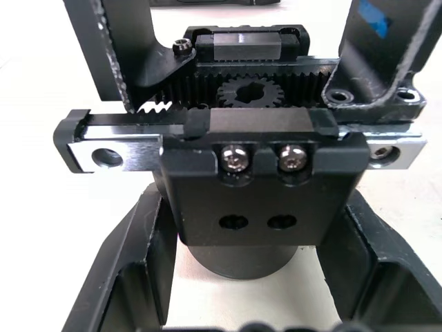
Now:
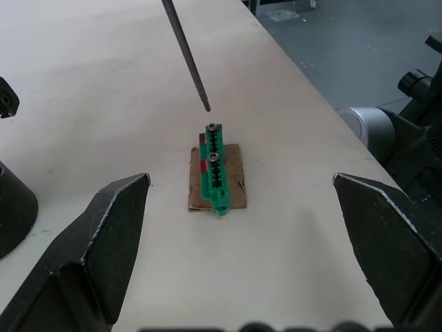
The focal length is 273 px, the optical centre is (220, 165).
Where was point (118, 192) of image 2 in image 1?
on the gripper
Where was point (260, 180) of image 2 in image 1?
out of view
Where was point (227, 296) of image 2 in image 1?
out of view
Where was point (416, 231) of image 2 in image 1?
on the gripper
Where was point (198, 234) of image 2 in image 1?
out of view
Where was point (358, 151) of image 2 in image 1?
out of view
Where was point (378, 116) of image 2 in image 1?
out of view
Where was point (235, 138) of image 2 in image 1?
out of view
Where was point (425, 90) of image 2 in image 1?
out of view
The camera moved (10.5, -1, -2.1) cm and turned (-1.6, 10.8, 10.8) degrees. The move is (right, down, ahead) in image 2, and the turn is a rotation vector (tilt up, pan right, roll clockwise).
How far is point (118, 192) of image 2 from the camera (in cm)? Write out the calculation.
Same point in image 1: it moves with the camera, so can't triangulate
Depth ≈ 7.6 cm
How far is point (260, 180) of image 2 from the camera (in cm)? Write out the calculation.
Same point in image 1: out of view, so can't triangulate
Depth ≈ 13.7 cm
